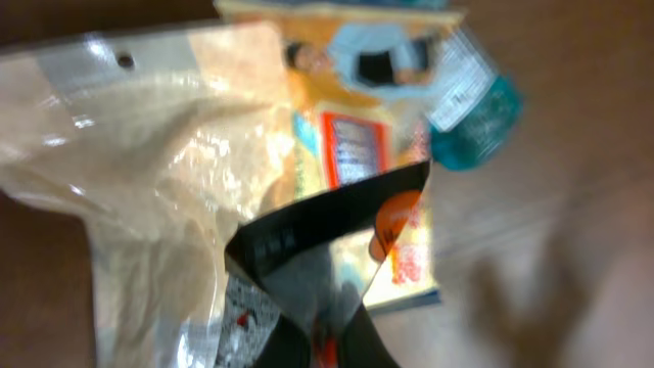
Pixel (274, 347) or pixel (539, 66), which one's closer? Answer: pixel (274, 347)
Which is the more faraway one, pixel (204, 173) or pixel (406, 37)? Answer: pixel (204, 173)
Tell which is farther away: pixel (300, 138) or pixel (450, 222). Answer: pixel (450, 222)
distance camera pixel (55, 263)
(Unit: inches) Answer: 8.0 in
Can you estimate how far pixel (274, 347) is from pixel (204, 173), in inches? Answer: 6.6 in
